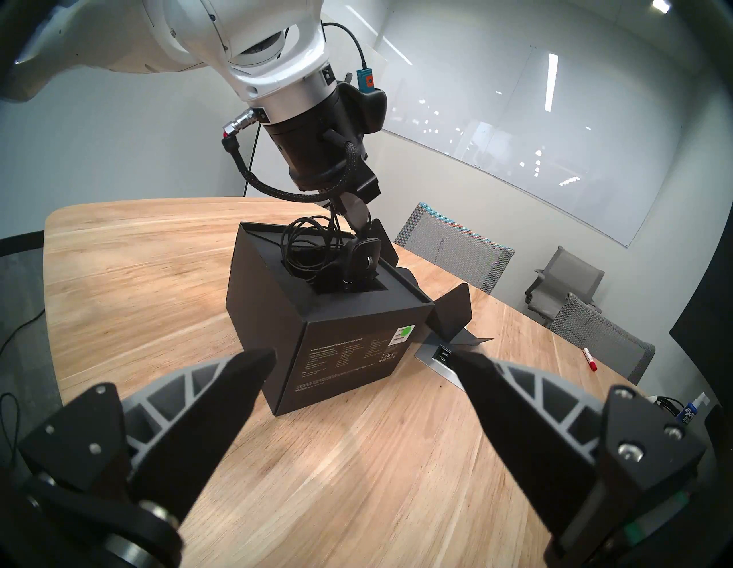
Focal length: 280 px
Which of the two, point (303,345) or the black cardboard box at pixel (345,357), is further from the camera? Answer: black cardboard box at pixel (345,357)
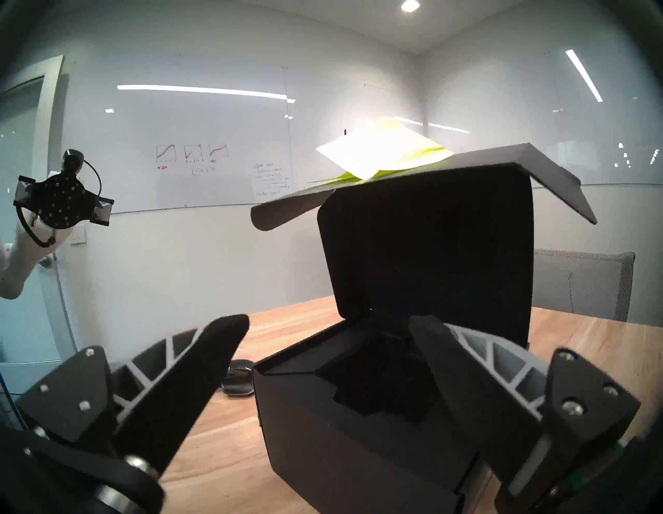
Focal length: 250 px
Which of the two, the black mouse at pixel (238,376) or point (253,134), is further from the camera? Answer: point (253,134)
